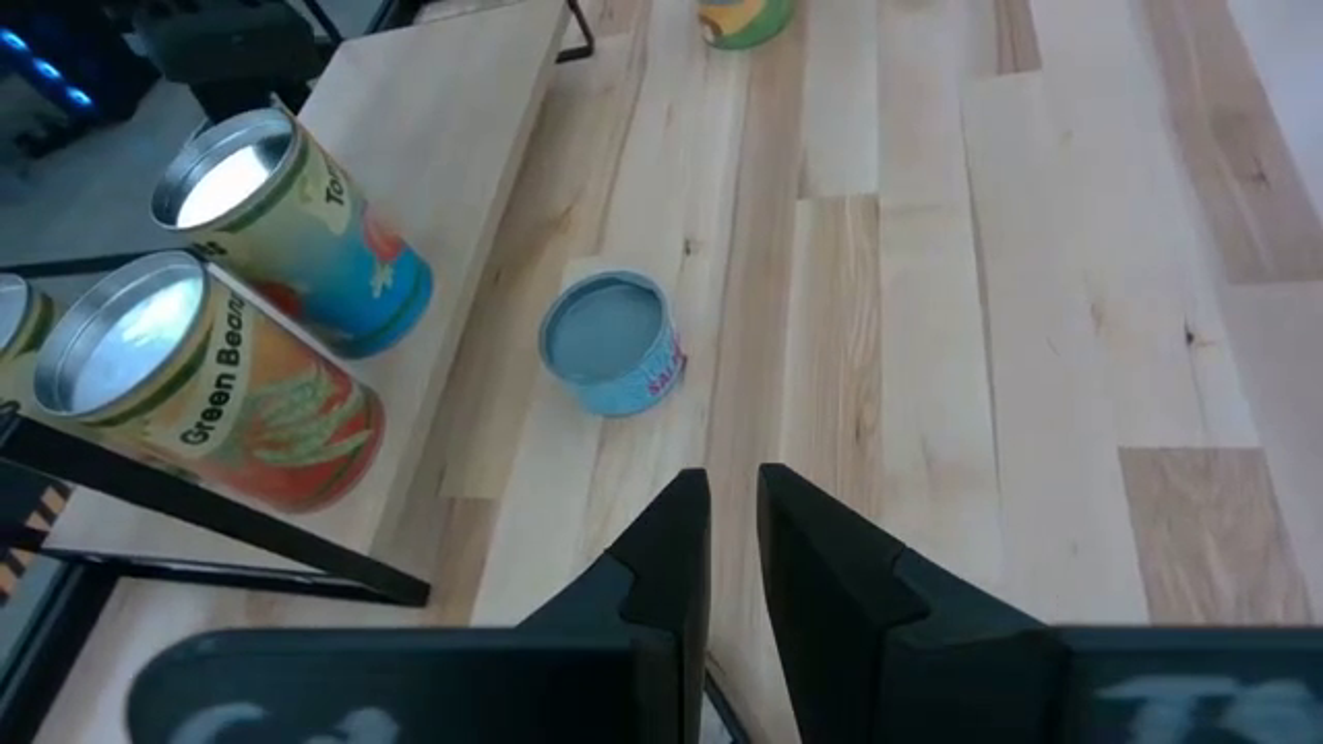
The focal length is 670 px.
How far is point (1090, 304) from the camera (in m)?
0.295
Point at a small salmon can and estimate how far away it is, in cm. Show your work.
Location: (608, 339)
Edge pixels: (567, 290), (665, 393)
Apparent span = sqrt((665 - 567)^2 + (393 - 290)^2) = 142 px
Physical span: about 7.3 cm
Distance = focal length * physical span / apparent span = 670 * 7.3 / 142 = 34.4 cm
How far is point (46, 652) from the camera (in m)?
0.340
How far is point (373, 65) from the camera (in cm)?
48.7
